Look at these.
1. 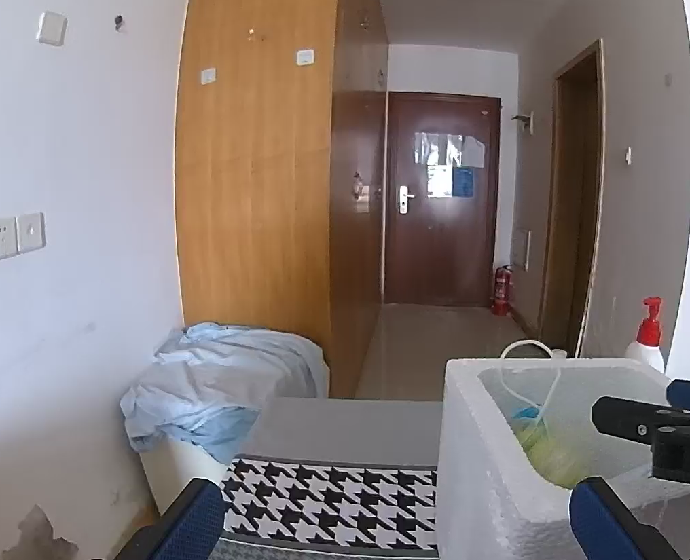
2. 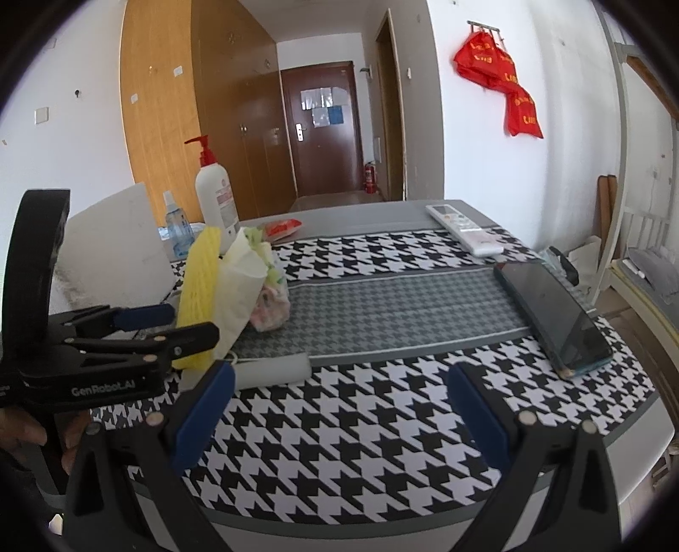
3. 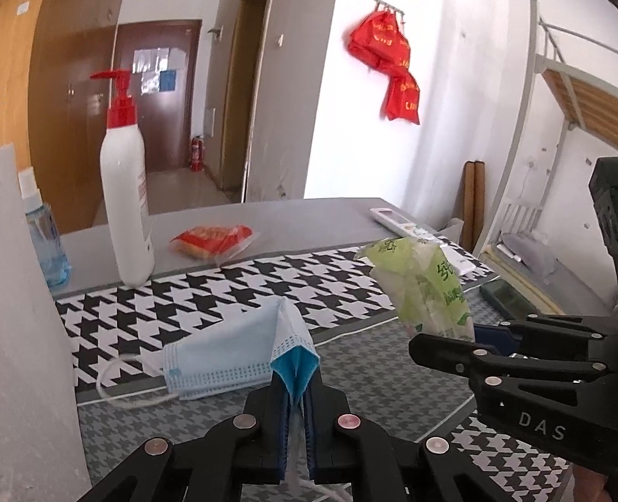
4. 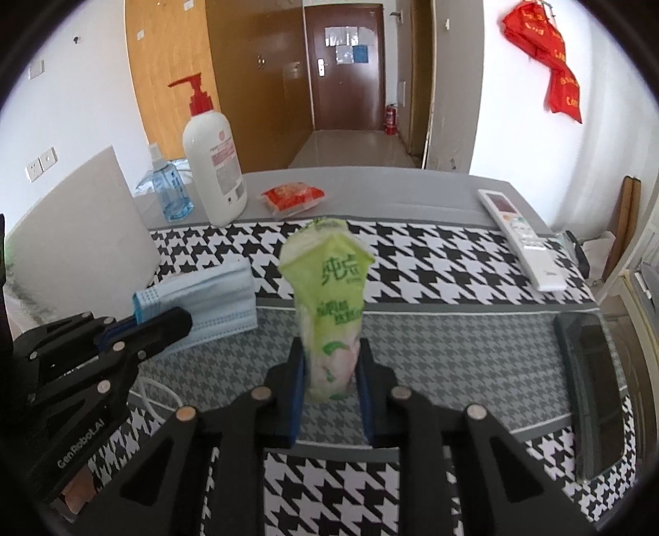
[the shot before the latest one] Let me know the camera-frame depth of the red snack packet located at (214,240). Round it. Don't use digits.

twenty-nine centimetres

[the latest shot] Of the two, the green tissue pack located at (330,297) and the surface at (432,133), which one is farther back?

the surface at (432,133)

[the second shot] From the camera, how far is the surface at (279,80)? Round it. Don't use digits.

two hundred sixty-nine centimetres

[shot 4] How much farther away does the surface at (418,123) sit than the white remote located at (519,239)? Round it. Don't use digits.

one hundred eighty-six centimetres

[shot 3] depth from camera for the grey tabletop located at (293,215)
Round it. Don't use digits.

forty-three centimetres

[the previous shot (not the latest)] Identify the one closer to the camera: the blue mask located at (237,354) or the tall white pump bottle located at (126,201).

the blue mask

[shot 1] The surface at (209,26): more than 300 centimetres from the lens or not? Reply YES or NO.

NO

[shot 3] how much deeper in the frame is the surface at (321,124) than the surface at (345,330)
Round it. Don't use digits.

one hundred centimetres

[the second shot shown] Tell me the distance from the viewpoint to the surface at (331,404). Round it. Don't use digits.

sixteen centimetres

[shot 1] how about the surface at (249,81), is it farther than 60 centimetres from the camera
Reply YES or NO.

YES

